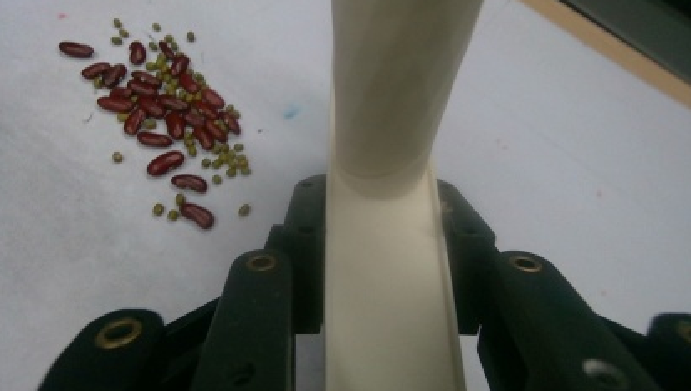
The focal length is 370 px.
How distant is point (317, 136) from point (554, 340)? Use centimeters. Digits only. 16.8
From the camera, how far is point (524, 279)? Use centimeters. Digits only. 6.7
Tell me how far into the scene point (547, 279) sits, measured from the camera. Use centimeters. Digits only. 6.7
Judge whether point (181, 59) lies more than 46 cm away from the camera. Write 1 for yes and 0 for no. 0
